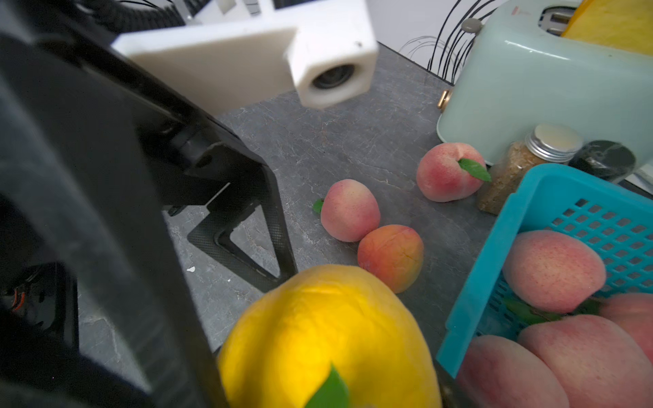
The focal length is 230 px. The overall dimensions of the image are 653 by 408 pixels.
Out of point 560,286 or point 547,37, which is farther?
point 547,37

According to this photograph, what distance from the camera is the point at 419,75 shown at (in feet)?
1.639

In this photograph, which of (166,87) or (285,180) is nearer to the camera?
(166,87)

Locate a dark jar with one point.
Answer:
(600, 158)

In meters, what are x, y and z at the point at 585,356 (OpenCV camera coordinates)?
(0.202, 0.109, 0.173)

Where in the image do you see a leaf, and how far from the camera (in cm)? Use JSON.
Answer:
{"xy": [475, 170], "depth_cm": 27.6}

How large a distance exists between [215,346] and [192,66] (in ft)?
0.891

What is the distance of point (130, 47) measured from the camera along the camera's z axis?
71 mm

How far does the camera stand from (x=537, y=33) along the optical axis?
240 millimetres

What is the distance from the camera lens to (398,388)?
0.189 ft

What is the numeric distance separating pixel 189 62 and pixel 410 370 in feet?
0.369

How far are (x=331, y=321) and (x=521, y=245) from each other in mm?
266

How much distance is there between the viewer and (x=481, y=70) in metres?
0.280

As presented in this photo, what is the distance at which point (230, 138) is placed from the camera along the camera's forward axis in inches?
4.39

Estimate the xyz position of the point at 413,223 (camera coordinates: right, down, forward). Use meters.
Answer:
(0.131, 0.027, 0.319)

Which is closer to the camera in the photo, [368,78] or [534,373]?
[368,78]

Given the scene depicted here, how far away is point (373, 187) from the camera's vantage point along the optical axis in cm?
35.4

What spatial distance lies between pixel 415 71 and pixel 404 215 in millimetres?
354

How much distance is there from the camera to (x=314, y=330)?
6.1 cm
